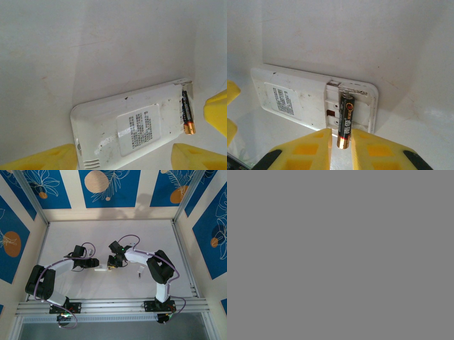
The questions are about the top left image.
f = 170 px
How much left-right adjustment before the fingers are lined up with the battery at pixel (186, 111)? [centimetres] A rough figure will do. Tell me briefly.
Roughly 6 centimetres right.
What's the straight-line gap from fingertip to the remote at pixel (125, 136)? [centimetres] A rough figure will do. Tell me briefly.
Close to 3 centimetres.
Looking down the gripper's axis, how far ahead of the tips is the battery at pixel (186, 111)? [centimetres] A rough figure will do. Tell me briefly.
Estimated 7 centimetres.
